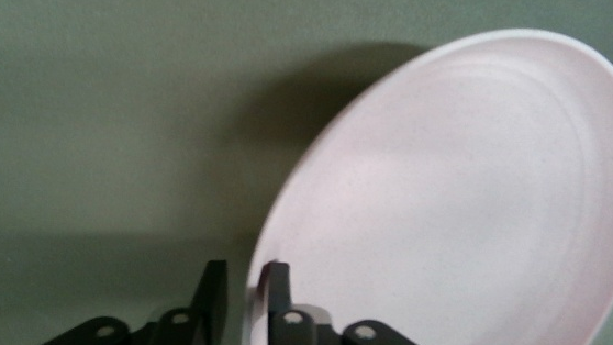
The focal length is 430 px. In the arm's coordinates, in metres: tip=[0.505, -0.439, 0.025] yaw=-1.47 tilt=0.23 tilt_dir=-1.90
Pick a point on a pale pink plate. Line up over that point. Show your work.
Pale pink plate: pixel (449, 212)
Going straight down, the gripper lands at: (244, 304)
Gap right in the image: about 0.101 m
Gap up in the image: about 0.021 m
Image right, in the arm's axes = (cos(yaw), sin(yaw)) = (cos(-1.47), sin(-1.47)) = (0.101, -0.995)
Image up, in the arm's axes = (-sin(yaw), cos(yaw)) = (0.995, 0.101)
Move = gap right * image right + gap up * image up = 0.101 * (0.101, -0.995) + 0.021 * (0.995, 0.101) = (0.031, -0.098) m
New position = tip + move = (0.505, -0.439) + (0.031, -0.098) = (0.536, -0.537) m
Length of the move = sqrt(0.031^2 + (-0.098)^2) = 0.103 m
Lined up before moving (within 0.02 m)? 0.103 >= 0.02, so no
